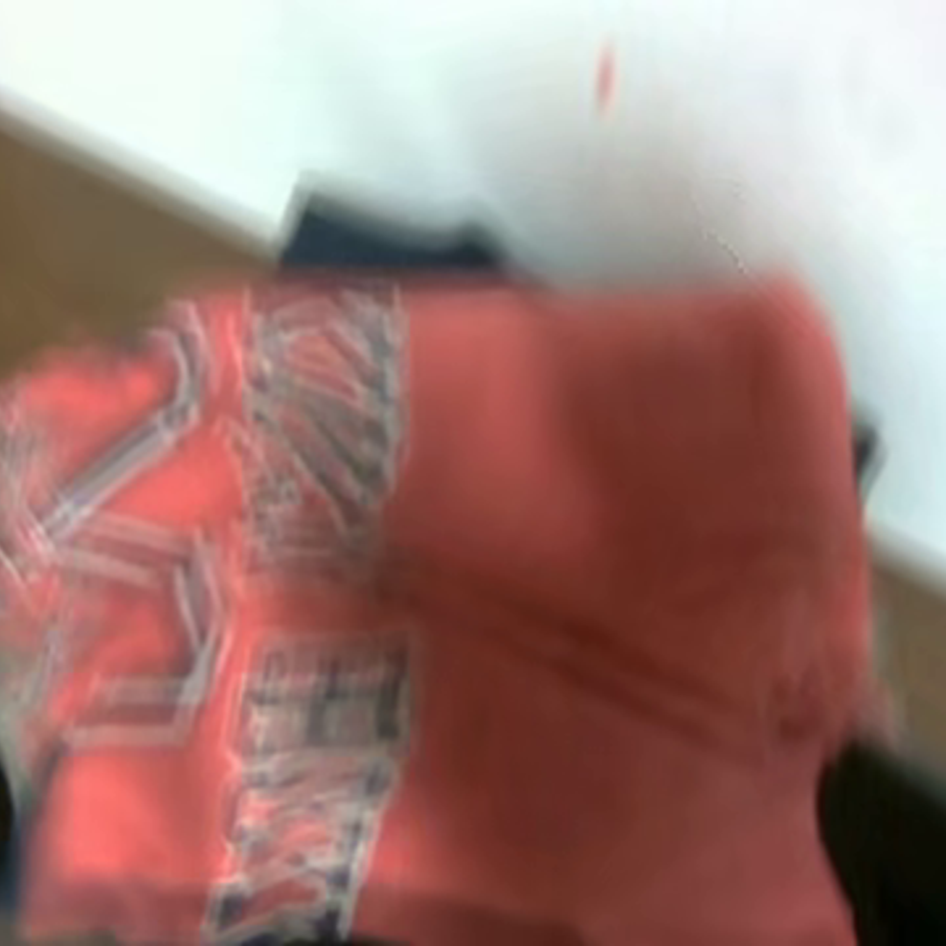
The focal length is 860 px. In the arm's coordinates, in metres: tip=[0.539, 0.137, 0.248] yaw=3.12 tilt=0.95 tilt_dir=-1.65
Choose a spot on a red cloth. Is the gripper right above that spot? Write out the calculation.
Red cloth: pixel (424, 547)
Going straight down, the gripper lands at: (368, 861)
Error right in the image: about 0.010 m
Error up in the image: about 0.074 m
Image right, in the arm's axes = (cos(yaw), sin(yaw)) = (cos(3.12), sin(3.12)) = (-1.000, 0.022)
Image up, in the arm's axes = (-sin(yaw), cos(yaw)) = (-0.022, -1.000)
Move = error right * image right + error up * image up = 0.010 * (-1.000, 0.022) + 0.074 * (-0.022, -1.000) = (-0.012, -0.074) m
Goal = tip + move = (0.539, 0.137) + (-0.012, -0.074) = (0.527, 0.063) m
Length of the move = sqrt((-0.012)^2 + (-0.074)^2) = 0.075 m
Lined up (within 0.02 m)? 0.075 >= 0.02, so no
